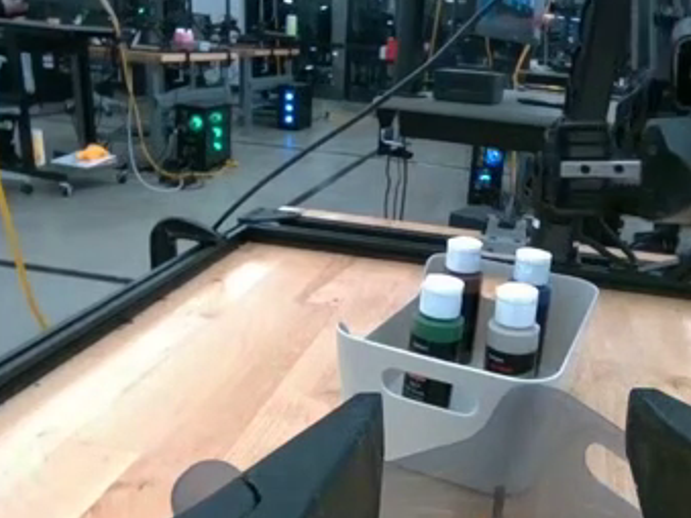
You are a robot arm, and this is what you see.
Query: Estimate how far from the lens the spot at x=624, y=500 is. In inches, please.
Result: 11.6 in
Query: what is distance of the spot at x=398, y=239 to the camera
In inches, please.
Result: 31.8 in
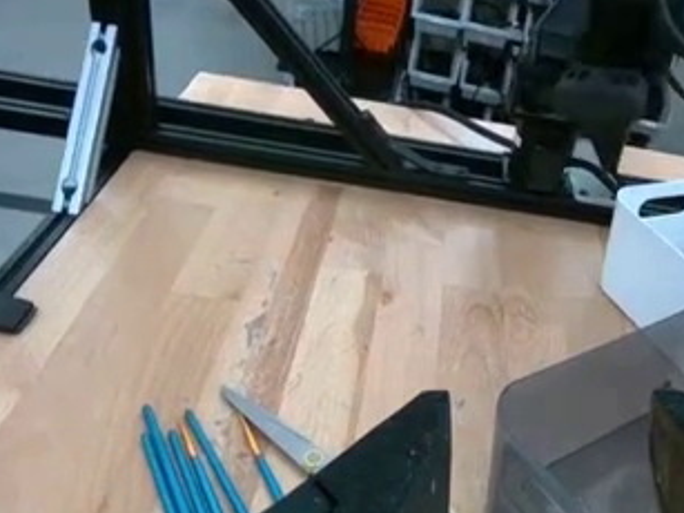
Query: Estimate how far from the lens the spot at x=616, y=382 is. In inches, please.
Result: 16.4 in
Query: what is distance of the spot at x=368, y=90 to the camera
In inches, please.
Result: 105.1 in
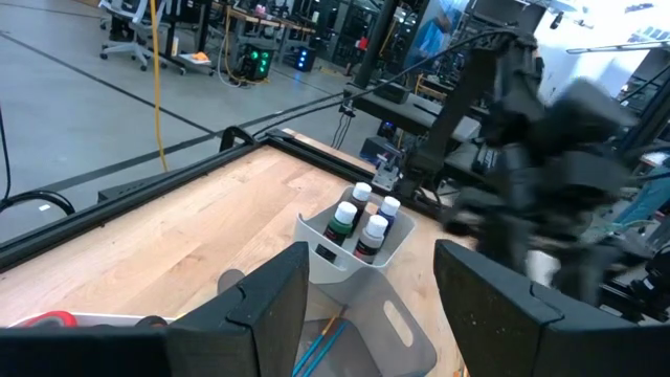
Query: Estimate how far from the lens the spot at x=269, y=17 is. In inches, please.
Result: 182.2 in
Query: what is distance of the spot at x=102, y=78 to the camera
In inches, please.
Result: 116.3 in
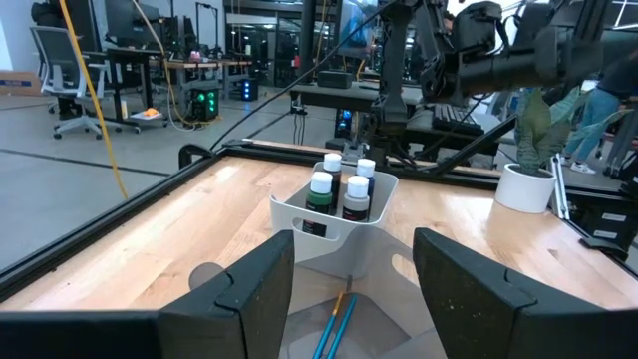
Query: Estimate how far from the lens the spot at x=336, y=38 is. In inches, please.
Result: 41.2 in
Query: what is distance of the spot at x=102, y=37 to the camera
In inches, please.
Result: 137.7 in
